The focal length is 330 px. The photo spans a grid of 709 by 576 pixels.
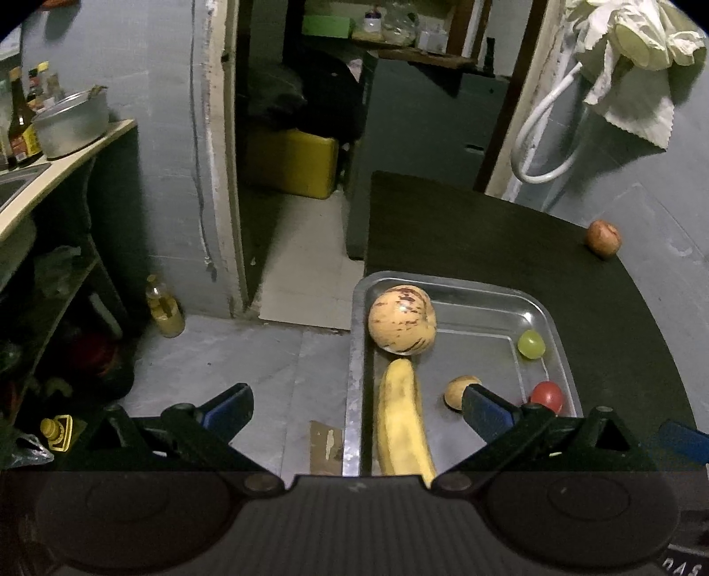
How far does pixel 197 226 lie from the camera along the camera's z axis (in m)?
0.856

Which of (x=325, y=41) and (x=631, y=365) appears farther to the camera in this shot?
(x=325, y=41)

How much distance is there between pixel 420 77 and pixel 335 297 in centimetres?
87.0

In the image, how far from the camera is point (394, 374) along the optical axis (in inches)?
8.75

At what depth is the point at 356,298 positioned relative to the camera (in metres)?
0.284

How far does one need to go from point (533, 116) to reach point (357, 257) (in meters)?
1.037

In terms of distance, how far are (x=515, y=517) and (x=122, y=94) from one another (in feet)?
3.161

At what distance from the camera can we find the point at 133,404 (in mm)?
877

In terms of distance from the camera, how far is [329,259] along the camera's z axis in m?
1.432

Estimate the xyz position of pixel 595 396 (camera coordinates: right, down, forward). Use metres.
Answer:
(0.243, 0.092, 0.263)

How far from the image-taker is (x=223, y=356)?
1.065 m

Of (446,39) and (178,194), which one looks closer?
(178,194)

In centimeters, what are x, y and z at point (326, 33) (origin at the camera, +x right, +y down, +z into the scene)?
(-16.4, -142.5, 126.7)

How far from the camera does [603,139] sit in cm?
49.0

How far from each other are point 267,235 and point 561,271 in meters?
1.333

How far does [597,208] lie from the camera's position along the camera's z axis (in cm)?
53.5

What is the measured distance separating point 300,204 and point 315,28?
100.9cm

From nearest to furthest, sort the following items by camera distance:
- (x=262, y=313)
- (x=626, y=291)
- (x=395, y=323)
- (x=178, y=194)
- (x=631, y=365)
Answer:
(x=395, y=323) → (x=631, y=365) → (x=626, y=291) → (x=178, y=194) → (x=262, y=313)

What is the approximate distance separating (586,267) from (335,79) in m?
1.424

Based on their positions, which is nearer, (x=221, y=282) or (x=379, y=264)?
(x=379, y=264)

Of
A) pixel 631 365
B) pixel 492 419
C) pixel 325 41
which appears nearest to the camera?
pixel 492 419

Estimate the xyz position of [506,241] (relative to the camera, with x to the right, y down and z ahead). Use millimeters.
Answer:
(203, -90, 412)

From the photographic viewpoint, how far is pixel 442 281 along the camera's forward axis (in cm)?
31.0
